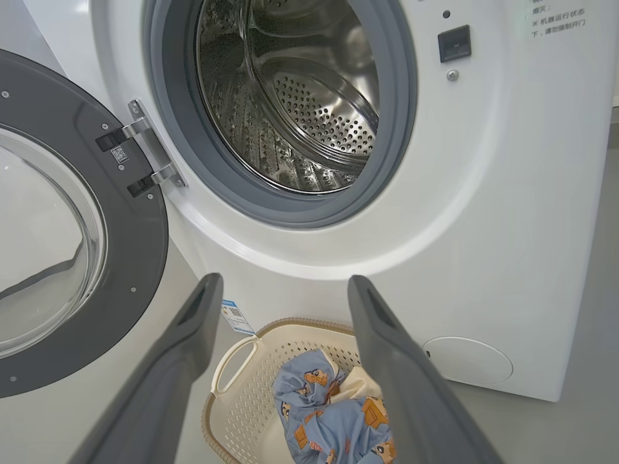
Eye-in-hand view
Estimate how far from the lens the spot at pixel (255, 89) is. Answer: 66.2 centimetres
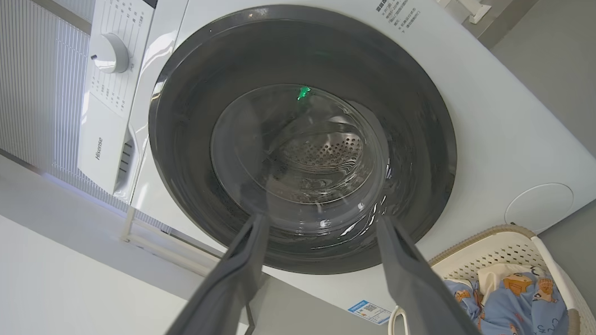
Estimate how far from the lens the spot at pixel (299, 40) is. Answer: 31.4 centimetres
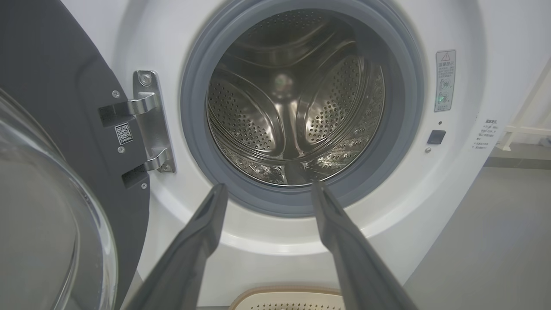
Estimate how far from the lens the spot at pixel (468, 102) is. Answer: 27.3 centimetres
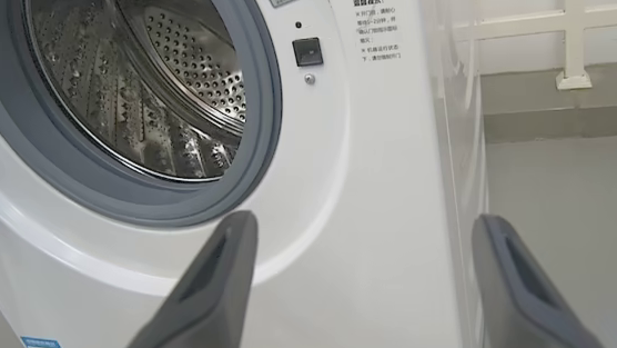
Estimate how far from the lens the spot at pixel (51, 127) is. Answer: 59.6 centimetres
